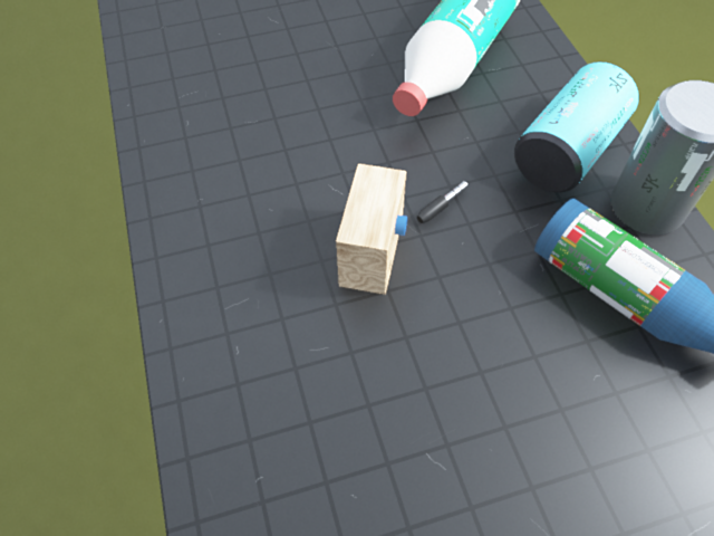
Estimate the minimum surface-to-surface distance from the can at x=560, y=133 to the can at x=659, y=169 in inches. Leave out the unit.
0.9
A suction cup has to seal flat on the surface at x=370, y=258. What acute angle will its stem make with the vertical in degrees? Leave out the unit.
90
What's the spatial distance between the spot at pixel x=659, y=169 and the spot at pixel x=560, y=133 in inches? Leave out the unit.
3.3
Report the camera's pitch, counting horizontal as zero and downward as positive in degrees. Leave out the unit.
57
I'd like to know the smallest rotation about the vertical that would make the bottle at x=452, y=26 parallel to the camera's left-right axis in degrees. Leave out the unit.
61
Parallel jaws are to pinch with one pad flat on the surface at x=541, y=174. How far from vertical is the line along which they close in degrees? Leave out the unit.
90
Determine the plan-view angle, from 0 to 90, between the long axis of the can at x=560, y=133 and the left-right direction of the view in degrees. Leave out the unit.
52
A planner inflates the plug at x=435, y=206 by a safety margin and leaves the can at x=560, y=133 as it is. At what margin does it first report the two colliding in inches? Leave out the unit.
1.9
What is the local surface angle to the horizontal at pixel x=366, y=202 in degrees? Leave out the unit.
0
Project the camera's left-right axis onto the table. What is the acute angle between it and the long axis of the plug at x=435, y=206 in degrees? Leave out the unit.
43
